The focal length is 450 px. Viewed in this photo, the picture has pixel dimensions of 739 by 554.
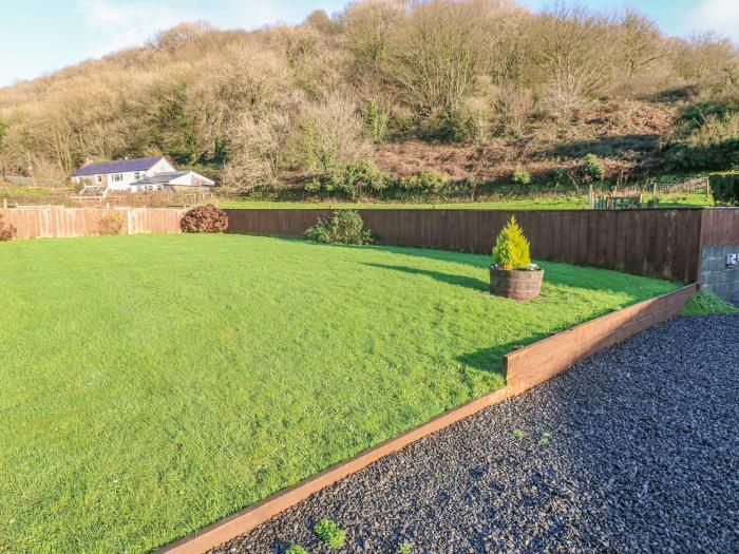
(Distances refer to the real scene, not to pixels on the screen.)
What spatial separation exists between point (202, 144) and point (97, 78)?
19358 millimetres

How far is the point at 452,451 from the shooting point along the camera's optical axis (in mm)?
3275

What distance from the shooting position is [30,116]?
168 ft

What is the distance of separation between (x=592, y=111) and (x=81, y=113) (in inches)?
2132

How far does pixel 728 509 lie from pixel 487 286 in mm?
4650

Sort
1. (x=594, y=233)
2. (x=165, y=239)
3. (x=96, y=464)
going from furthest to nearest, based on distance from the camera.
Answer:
(x=165, y=239) > (x=594, y=233) > (x=96, y=464)

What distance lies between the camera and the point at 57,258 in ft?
37.8

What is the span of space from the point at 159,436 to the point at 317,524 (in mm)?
1373

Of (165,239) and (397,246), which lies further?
(165,239)

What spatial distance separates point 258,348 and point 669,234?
26.7 ft

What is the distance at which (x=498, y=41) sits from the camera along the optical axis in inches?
1489

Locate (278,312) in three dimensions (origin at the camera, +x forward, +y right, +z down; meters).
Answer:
(5.85, -1.19, 0.47)

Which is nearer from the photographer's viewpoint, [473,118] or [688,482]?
[688,482]

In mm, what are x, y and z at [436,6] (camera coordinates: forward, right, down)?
(38219, 5714, -23036)

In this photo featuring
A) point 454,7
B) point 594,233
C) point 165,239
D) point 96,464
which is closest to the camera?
point 96,464

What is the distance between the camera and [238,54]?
43.2 meters

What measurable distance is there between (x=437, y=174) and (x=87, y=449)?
84.5 feet

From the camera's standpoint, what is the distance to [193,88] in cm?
4431

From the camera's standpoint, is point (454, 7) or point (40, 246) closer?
point (40, 246)

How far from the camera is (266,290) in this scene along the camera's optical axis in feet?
23.1

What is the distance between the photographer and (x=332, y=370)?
4281 millimetres

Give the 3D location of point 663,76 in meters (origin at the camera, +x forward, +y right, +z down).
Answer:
(31.55, 20.69, -14.11)

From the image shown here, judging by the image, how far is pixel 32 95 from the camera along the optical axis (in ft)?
189
